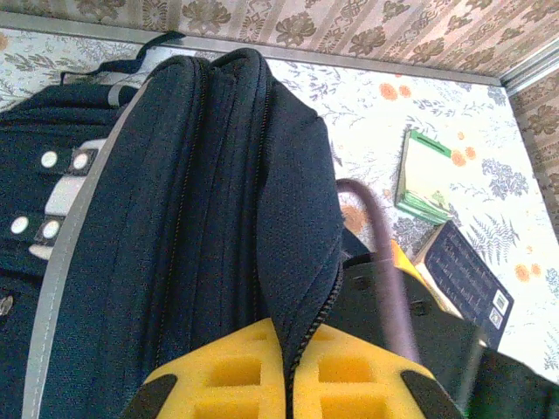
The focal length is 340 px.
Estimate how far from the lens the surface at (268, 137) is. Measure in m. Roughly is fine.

About 0.11 m

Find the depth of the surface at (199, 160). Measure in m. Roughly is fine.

About 0.12 m

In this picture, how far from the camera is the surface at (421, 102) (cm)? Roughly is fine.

About 64 cm

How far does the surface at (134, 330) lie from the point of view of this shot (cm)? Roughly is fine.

About 10 cm

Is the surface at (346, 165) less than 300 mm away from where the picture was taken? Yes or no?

No

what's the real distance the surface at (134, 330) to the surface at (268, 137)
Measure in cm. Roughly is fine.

About 7 cm

